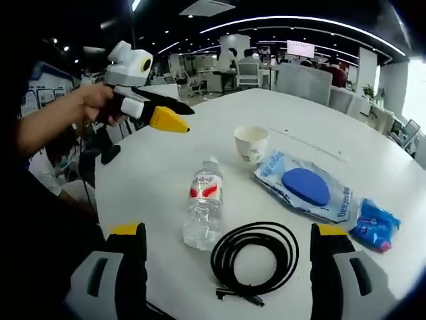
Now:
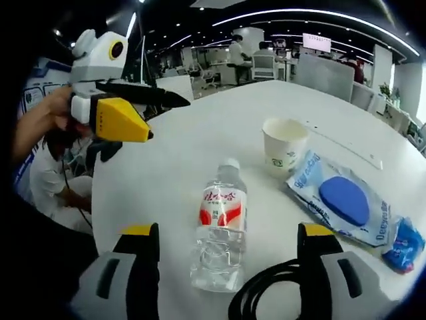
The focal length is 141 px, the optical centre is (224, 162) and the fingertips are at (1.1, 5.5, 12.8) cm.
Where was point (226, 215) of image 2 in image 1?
[207, 191]
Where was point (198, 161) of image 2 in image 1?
[187, 160]
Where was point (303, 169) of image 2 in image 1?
[268, 163]
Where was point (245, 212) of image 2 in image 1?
[220, 190]
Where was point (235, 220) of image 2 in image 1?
[213, 194]
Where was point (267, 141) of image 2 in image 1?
[237, 143]
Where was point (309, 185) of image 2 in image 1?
[273, 174]
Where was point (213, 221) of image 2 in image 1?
[198, 194]
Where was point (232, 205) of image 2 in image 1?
[211, 184]
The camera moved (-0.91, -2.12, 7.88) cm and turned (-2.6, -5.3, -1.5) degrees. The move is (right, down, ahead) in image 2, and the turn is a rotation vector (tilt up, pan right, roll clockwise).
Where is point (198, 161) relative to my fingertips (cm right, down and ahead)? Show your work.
In image 1: (187, 160)
Lens distortion: small
Without the rotation = (187, 160) rotated by (2.6, 5.3, 1.5) degrees = (201, 153)
Shift in y = 153 - 161 = -8 px, too small to triangulate
Estimated depth: about 28.7 cm
Right of the camera = (x - centre x) * depth / focal length = (198 - 224) * 28.7 / 141 = -5.3 cm
Down from the camera = (y - centre y) * depth / focal length = (161 - 162) * 28.7 / 141 = -0.2 cm
Offset = (right, down, depth) - fingertips = (-5.3, -0.2, 28.7) - (1.1, 5.5, 12.8) = (-6.4, -5.7, 15.9) cm
If I closed now, would that point be between the fingertips? no
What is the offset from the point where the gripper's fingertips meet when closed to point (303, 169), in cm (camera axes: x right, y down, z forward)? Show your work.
In image 1: (268, 163)
Lens distortion: too large to triangulate
Estimated depth: about 20.9 cm
Right of the camera: about 13.3 cm
Down from the camera: about 1.2 cm
Offset = (right, down, depth) - fingertips = (13.3, 1.2, 20.9) - (1.1, 5.5, 12.8) = (12.2, -4.3, 8.1) cm
If I closed now, would that point be between the fingertips? no
